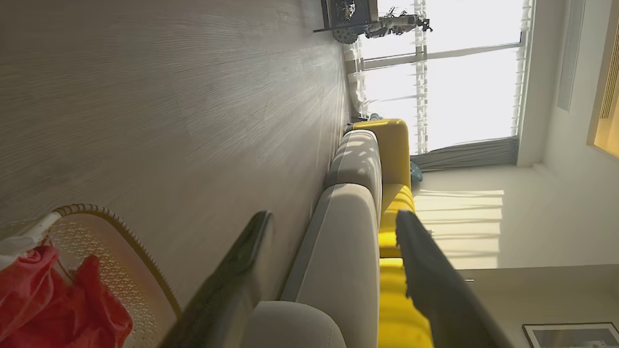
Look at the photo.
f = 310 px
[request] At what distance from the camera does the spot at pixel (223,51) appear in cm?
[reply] 98
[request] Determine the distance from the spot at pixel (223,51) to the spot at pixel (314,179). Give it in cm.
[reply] 105
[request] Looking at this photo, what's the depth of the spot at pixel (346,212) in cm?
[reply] 159
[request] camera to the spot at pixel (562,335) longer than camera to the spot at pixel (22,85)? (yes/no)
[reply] Yes
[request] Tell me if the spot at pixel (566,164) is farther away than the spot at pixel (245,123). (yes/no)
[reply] Yes
